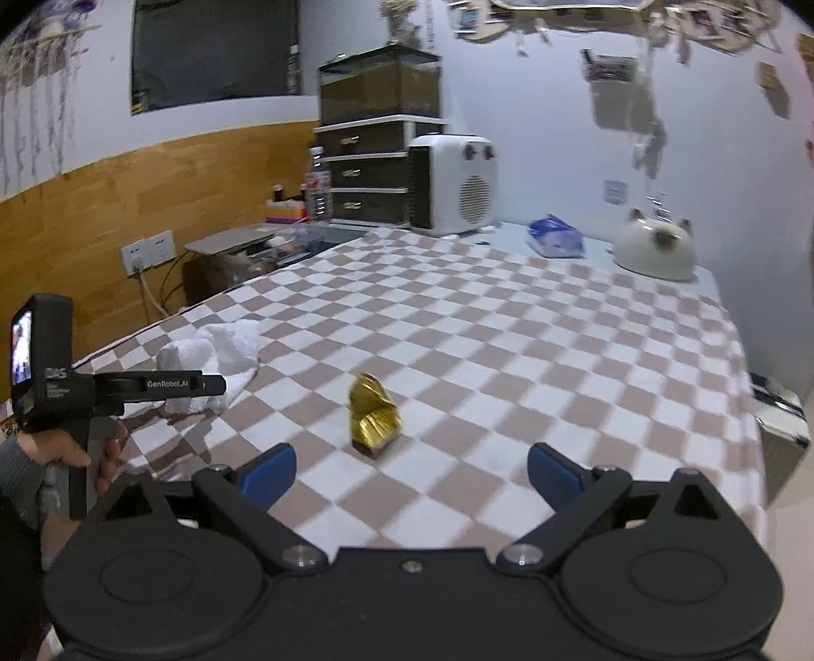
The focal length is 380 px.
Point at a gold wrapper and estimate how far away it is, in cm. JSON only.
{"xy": [374, 411], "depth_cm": 29.3}
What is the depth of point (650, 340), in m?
0.401
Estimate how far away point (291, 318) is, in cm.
49.2
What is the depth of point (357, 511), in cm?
23.2
